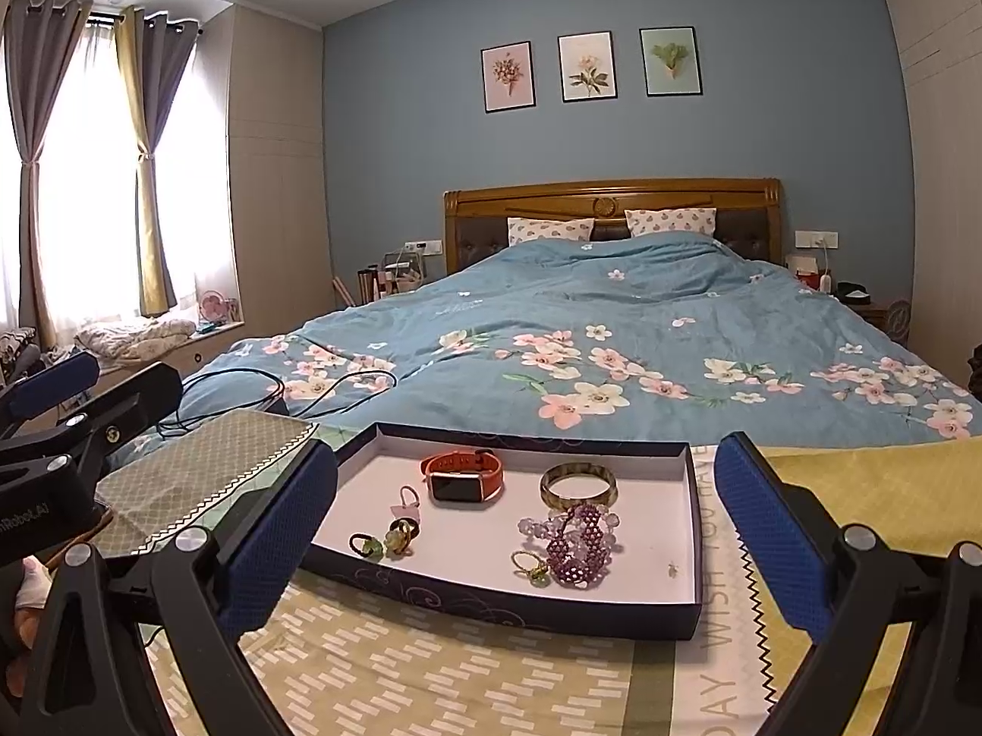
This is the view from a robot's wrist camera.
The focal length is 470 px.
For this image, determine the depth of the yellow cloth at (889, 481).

About 11.3 in

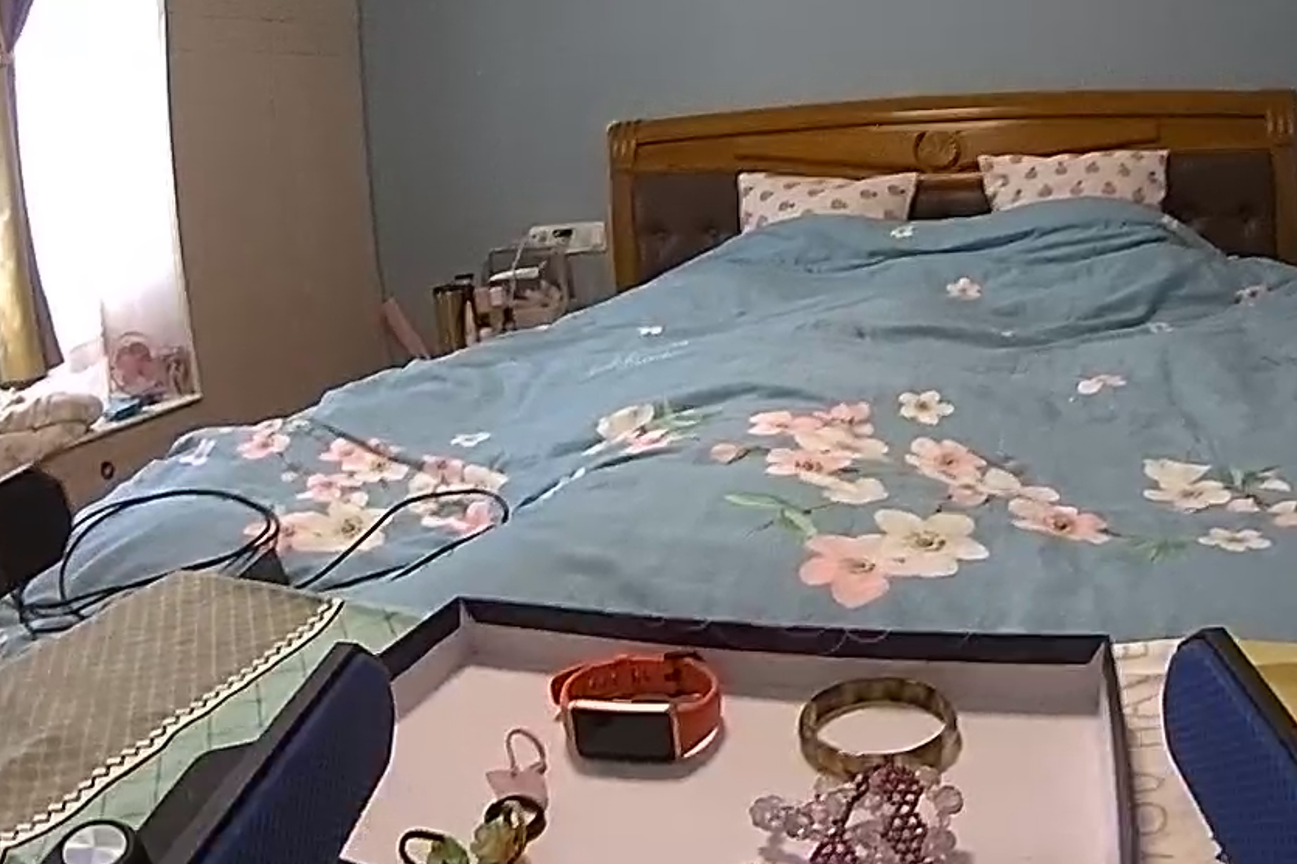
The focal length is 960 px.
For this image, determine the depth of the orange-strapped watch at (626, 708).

About 13.4 in

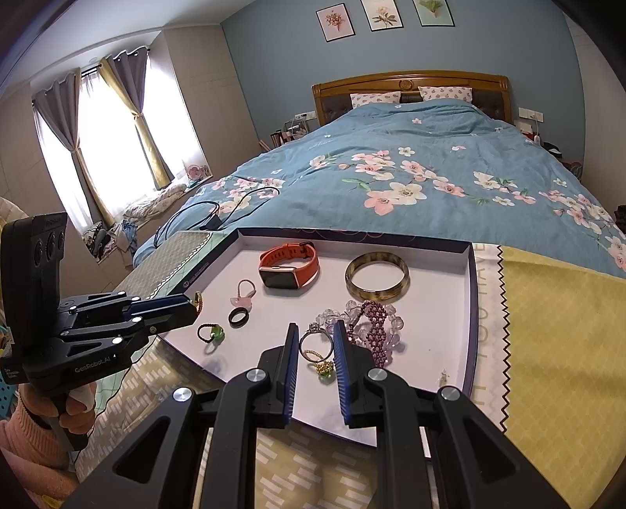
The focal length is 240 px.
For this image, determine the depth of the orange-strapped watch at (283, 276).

About 9.4 in

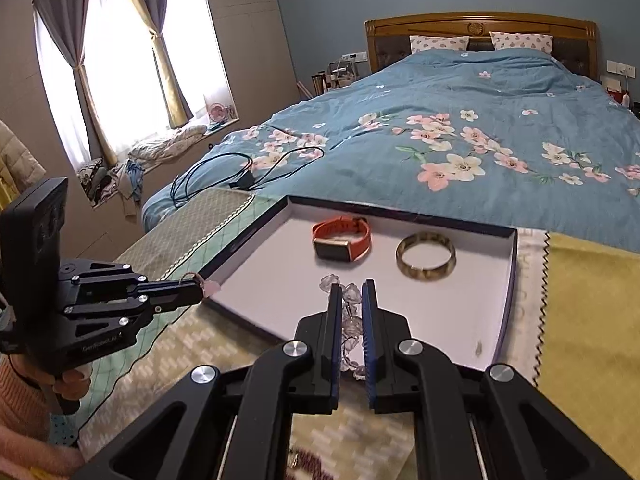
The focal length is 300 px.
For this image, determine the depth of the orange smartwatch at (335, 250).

About 12.2 in

